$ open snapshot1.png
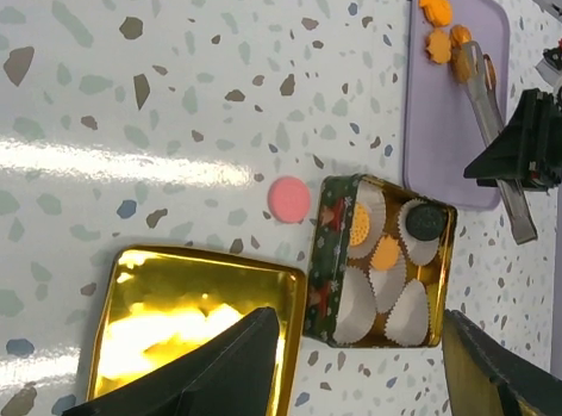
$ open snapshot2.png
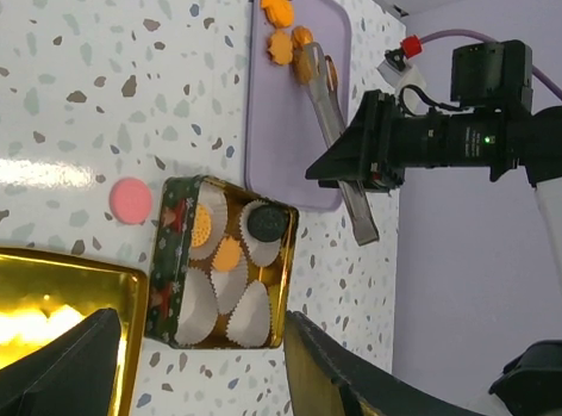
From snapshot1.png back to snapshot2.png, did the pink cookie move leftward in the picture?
yes

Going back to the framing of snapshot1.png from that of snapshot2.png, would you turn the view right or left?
left

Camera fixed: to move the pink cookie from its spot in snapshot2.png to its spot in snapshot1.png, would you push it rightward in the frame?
yes

